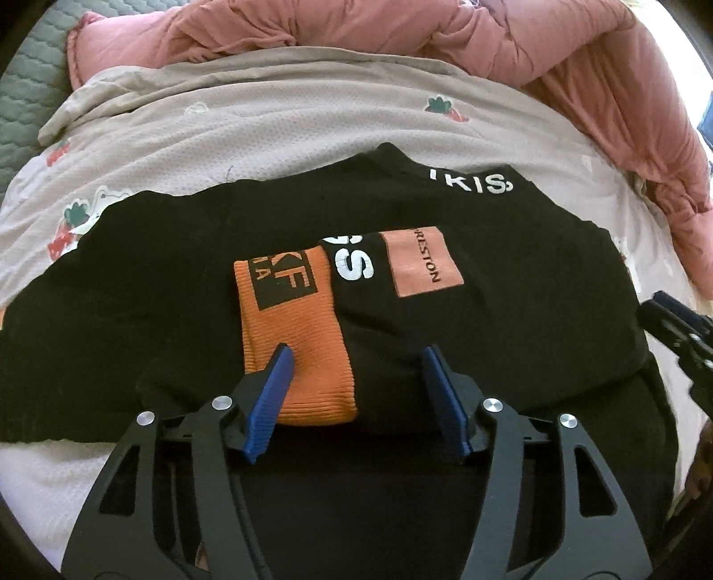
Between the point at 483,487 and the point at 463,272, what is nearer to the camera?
the point at 483,487

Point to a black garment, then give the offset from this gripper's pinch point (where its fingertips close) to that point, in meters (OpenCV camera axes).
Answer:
(133, 312), offset (-0.120, -0.020, -0.019)

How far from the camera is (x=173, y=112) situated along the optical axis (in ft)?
0.775

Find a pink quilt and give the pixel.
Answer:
(445, 40)

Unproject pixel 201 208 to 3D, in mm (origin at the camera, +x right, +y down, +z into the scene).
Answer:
(-101, -50, 155)

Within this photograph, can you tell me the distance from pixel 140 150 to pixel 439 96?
372 millimetres

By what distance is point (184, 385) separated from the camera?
9.9cm

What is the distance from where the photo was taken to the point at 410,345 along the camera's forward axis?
0.127m

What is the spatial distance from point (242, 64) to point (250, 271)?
35.5 cm

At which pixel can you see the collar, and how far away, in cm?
[472, 183], 20.5 cm

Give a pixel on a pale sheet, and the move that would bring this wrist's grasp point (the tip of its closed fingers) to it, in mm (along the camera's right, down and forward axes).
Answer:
[267,120], offset (-83, -189, 85)

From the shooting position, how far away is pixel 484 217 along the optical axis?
184 millimetres

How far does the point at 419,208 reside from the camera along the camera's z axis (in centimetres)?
17.7

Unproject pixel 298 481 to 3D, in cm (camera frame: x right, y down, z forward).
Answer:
(-2.4, 8.0, 9.0)

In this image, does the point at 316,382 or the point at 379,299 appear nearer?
the point at 316,382

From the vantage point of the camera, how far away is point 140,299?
0.116 metres

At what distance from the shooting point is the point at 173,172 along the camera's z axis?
17.9cm

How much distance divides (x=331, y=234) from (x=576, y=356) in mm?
171

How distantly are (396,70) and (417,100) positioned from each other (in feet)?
0.284

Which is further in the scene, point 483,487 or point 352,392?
point 352,392

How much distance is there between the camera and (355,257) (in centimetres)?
14.5
